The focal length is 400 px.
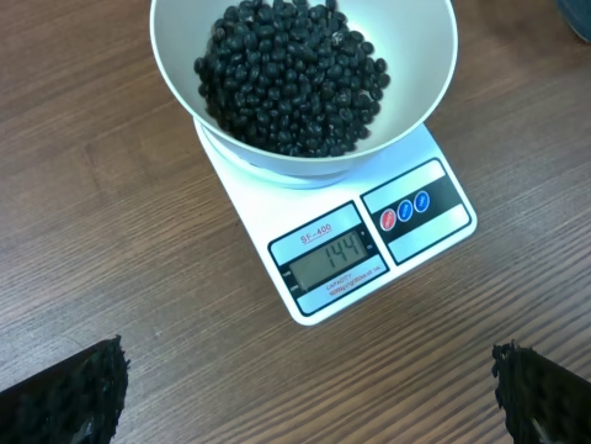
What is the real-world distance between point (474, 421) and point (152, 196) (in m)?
0.277

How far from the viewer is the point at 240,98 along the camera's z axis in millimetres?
252

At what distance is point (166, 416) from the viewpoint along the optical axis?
0.262m

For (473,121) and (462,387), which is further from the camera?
(473,121)

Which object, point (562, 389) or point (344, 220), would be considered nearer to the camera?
point (562, 389)

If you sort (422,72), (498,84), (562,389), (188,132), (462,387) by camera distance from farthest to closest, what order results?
(498,84), (188,132), (462,387), (422,72), (562,389)

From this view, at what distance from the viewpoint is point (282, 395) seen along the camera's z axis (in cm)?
26.7

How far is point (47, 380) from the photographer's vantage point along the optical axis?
0.073 meters

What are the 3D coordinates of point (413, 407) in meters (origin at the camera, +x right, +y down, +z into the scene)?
(0.081, 0.127, 0.267)

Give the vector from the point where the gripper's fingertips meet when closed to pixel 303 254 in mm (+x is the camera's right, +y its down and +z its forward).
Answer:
(0, -12, 174)

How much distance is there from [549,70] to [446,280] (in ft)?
0.706

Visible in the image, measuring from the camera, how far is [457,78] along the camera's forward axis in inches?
13.01

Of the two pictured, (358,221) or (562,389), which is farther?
(358,221)

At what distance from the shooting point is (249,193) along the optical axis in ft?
0.904

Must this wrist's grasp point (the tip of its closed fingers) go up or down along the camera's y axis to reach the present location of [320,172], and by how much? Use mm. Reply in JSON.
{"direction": "up", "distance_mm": 62}

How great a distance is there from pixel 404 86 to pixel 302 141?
78 millimetres

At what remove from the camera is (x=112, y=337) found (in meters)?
0.272

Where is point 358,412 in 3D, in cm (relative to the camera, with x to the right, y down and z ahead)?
(4.3, 12.8, 26.5)

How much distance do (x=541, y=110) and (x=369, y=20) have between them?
170 millimetres

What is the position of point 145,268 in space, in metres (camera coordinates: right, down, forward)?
(-0.103, 0.032, 0.284)

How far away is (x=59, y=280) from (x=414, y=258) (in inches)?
9.59

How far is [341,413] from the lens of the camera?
26.5 cm

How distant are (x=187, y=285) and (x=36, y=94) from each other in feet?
0.618

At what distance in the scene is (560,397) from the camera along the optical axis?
7.3 centimetres

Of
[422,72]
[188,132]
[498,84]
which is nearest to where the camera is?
[422,72]

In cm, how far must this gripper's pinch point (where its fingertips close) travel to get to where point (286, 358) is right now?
18.7

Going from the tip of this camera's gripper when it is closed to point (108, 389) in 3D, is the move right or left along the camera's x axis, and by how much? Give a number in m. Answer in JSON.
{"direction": "left", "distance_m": 0.047}
